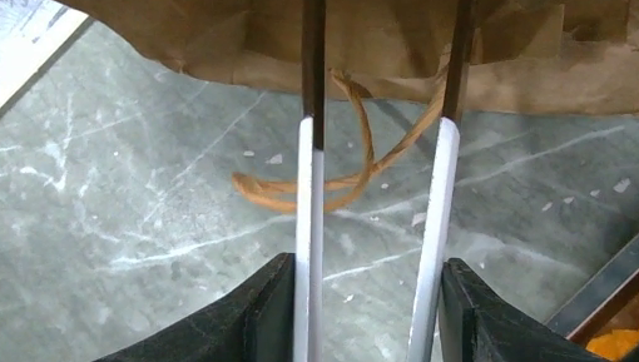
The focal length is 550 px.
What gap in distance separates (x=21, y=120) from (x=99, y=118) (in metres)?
0.04

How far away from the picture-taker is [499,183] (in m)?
0.22

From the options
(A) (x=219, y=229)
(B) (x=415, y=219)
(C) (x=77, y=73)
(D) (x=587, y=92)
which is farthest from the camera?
(C) (x=77, y=73)

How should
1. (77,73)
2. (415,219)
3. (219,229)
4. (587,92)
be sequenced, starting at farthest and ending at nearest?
(77,73) > (219,229) > (415,219) > (587,92)

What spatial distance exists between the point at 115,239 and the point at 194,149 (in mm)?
56

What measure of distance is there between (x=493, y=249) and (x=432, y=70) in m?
0.08

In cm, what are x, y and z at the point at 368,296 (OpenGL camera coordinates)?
(2.1, -4.9, -22.8)

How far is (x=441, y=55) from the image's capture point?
0.708ft

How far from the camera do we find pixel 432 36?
0.22 m

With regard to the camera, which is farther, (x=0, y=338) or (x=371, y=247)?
(x=0, y=338)

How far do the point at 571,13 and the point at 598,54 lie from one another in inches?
0.77

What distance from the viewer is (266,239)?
0.24 meters

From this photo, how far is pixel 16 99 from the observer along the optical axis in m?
0.28

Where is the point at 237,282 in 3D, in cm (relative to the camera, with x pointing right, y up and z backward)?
(-3.5, -4.5, -24.4)

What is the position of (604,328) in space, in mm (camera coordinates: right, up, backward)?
(112, -58, -200)

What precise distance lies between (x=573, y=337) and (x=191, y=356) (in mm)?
167

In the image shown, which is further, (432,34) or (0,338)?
(0,338)

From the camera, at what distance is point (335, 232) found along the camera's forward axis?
0.23 m

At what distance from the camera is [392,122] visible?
9.06 inches

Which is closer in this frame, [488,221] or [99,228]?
[488,221]

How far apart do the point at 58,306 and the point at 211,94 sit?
122 mm

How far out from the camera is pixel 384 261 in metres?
0.23

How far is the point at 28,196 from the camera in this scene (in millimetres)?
274
